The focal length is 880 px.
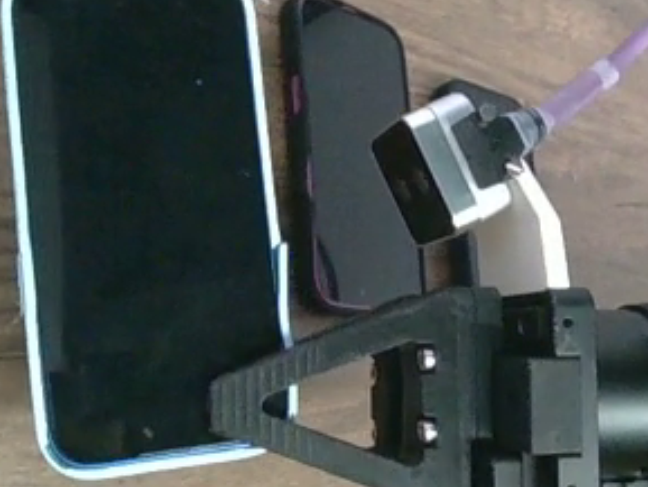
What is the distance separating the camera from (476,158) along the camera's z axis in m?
0.27

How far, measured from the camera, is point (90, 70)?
26.6 cm

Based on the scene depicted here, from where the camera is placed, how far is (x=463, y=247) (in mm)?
463

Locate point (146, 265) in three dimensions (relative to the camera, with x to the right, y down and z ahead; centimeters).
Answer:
(-5.3, 0.7, 26.3)

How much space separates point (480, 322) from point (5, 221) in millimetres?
161

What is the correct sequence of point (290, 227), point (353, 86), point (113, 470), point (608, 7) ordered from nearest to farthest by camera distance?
point (113, 470), point (290, 227), point (353, 86), point (608, 7)

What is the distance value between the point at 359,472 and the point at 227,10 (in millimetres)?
145

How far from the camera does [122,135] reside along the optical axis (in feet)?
0.87

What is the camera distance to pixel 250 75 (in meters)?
0.27

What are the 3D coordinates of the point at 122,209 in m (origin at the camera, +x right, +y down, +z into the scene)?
(-0.060, -0.010, 0.263)

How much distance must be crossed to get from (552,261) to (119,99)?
0.14m

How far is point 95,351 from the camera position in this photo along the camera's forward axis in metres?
0.25

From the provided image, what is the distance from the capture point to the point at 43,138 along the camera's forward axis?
0.26 meters

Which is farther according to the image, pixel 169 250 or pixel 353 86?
pixel 353 86

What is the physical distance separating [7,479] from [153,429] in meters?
0.06

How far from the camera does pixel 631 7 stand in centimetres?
68.0

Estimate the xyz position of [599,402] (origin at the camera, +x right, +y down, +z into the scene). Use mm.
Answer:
(82, 48, 259)

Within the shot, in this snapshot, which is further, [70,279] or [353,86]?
[353,86]

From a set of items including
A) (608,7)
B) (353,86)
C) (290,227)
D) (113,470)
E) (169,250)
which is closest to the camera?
(113,470)

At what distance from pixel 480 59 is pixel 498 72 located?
18mm

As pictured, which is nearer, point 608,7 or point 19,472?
point 19,472

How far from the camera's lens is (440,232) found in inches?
10.90

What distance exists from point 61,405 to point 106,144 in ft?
0.25
